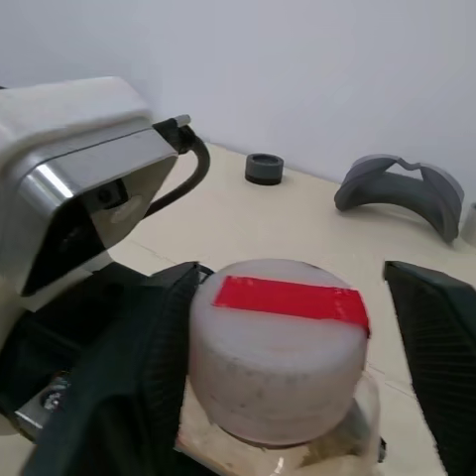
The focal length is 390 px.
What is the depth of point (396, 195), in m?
0.570
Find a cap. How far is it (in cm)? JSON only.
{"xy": [278, 348], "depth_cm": 7.8}
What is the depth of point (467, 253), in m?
0.526
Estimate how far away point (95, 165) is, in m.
0.087
